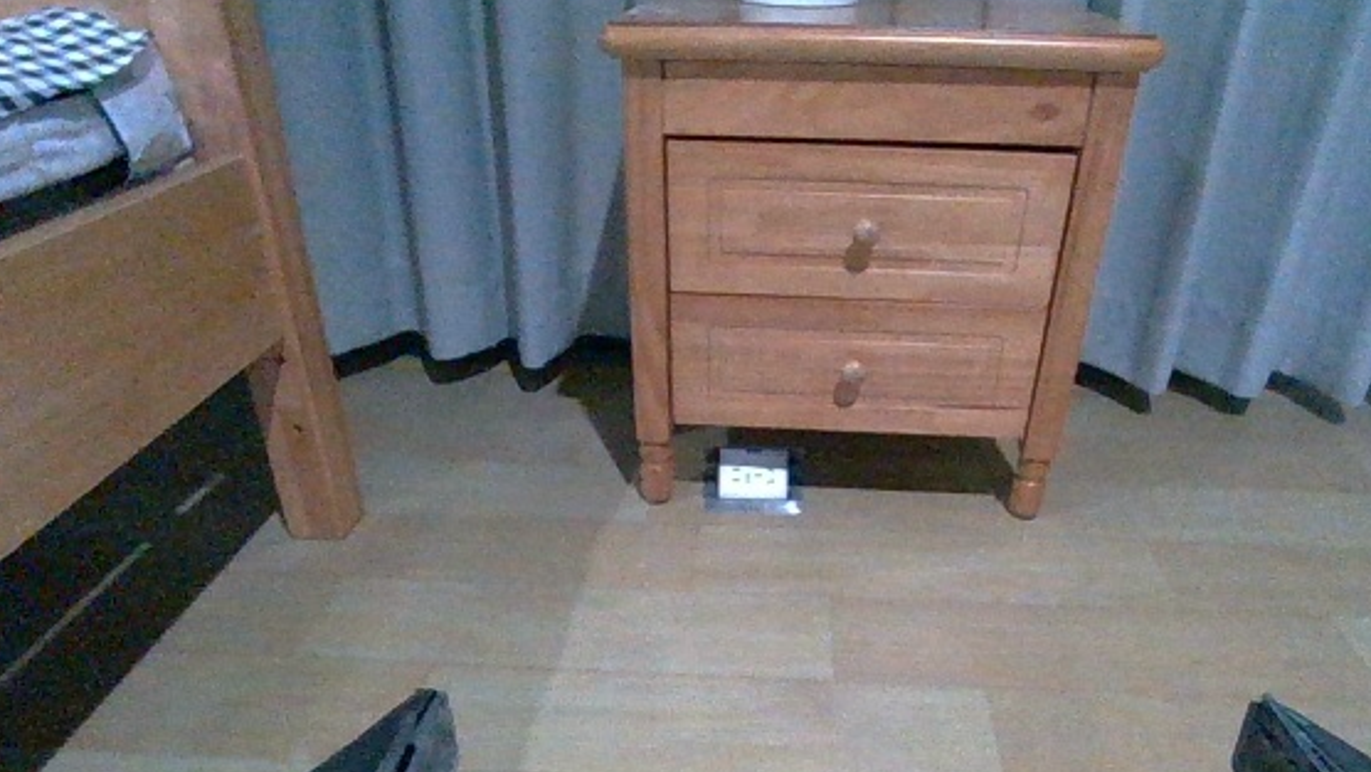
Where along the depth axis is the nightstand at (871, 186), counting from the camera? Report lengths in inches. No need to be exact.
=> The nightstand at (871, 186) sits about 35 in away.
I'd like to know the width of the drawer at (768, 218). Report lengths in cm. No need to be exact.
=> 14 cm
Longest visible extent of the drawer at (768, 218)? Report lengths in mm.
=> Roughly 363 mm at its longest.
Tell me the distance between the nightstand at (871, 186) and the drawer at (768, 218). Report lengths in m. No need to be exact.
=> It comes to 0.10 m.
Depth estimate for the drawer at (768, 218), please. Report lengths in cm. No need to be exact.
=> Somewhere near 91 cm.
